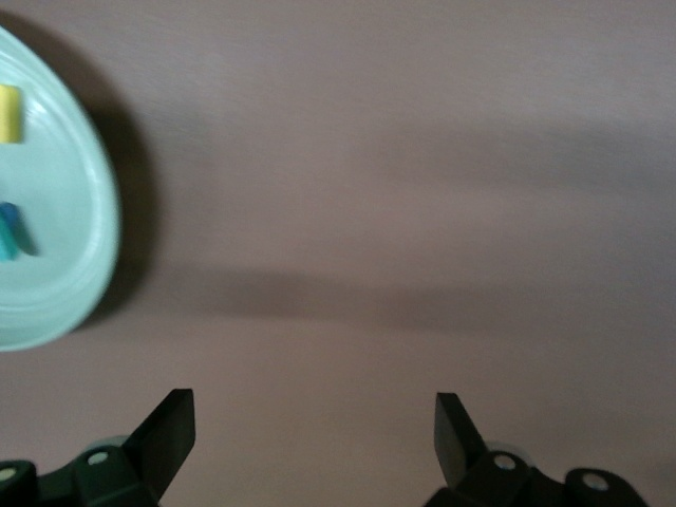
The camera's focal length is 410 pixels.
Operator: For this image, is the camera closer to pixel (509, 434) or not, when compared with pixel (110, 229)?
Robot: no
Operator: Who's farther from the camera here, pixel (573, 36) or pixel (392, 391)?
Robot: pixel (392, 391)
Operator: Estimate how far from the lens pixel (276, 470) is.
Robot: 310 millimetres
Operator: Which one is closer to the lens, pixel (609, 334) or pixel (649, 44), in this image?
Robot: pixel (649, 44)
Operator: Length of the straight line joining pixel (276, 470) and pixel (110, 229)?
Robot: 212 millimetres
